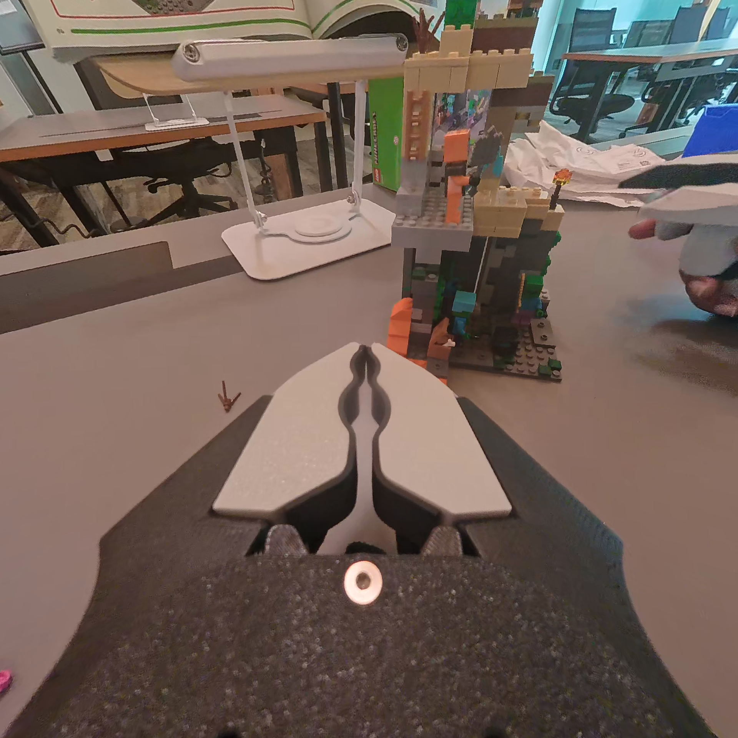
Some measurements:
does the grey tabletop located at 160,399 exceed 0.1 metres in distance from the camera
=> Yes.
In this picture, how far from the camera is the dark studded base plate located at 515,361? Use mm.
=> Its depth is about 233 millimetres.
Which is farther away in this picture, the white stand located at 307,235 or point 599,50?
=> Point 599,50, by depth.
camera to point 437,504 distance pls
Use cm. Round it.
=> It's roughly 6 centimetres from the lens.
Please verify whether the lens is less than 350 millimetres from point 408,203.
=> Yes.
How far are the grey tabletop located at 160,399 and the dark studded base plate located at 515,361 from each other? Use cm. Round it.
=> Best guess: 26 centimetres.
